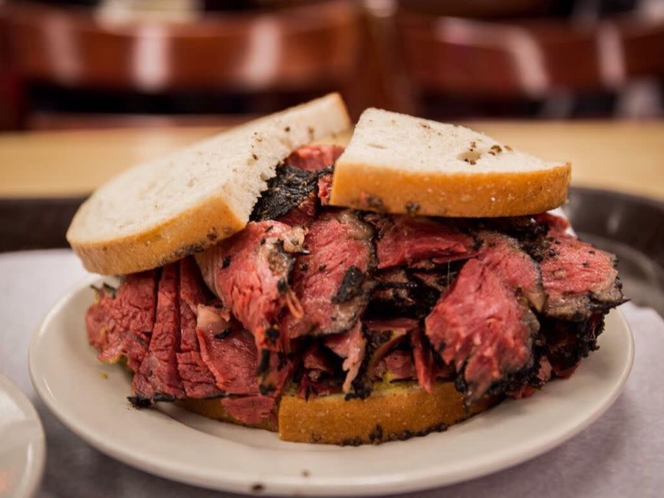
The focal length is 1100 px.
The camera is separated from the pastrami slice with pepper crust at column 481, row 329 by 303 millimeters.
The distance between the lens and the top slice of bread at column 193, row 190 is 339 millimeters.
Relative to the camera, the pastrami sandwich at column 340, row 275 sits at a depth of 314 millimeters.
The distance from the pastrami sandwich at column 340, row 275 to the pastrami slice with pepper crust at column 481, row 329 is 43 millimeters.
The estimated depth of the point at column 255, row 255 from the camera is 317 millimeters.
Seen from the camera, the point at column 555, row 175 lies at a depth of 336 millimeters.
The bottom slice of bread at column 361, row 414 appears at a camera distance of 311 millimeters.
